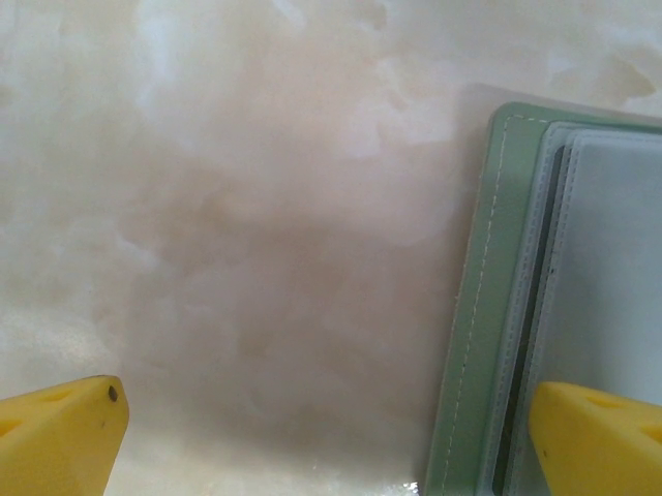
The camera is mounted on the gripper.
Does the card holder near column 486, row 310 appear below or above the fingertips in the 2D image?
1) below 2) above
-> 2) above
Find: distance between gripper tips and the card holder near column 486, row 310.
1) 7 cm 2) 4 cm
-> 2) 4 cm
